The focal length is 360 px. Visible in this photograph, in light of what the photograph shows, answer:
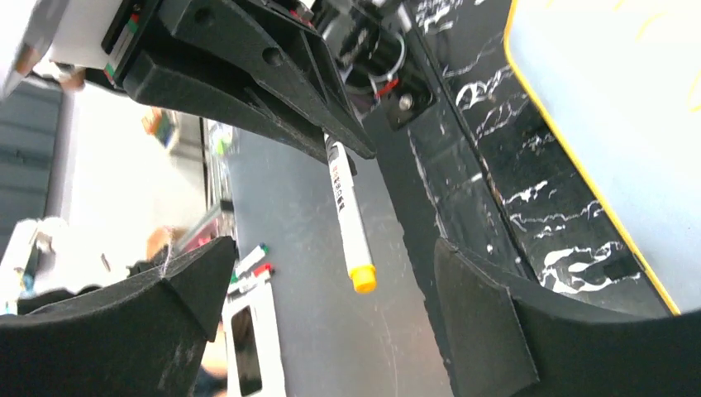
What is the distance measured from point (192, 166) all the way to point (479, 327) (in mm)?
2790

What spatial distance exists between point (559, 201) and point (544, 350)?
303mm

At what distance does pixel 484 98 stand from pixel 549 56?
4.14 inches

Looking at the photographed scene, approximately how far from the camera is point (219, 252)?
131 mm

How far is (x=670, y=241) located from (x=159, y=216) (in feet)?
8.08

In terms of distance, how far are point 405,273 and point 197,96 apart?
33.1 centimetres

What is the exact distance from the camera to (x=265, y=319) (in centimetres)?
61.6

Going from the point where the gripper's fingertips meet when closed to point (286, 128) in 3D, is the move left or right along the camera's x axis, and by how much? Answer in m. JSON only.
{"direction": "left", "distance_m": 0.026}

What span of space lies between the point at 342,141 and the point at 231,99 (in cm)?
6.0

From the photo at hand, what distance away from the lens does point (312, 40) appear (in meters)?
0.21

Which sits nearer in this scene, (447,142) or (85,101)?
(447,142)

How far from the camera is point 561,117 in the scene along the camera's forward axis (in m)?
0.30

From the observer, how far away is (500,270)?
0.10 meters

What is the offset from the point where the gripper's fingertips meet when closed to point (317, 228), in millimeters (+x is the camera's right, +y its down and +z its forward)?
(-45, 24, 412)

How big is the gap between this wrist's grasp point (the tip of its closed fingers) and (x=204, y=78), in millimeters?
94

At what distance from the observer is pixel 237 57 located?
156 millimetres

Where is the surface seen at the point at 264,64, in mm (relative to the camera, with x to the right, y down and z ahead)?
(-40, -62, 162)

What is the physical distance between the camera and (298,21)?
0.19 metres

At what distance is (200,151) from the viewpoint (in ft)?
8.64

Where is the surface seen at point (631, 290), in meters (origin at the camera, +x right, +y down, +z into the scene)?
(0.221, 0.070, 0.280)

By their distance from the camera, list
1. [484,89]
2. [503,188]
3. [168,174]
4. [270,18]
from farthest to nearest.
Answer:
[168,174] → [484,89] → [503,188] → [270,18]

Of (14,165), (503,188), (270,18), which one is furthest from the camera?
(14,165)

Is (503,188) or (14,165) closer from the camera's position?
(503,188)

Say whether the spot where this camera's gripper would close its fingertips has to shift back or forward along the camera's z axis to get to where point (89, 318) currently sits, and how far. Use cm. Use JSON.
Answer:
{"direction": "back", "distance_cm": 8.3}

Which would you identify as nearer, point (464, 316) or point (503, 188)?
point (464, 316)

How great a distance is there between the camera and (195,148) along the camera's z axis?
2605 millimetres

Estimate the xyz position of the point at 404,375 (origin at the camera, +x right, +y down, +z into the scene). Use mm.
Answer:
(62, 199, 411)
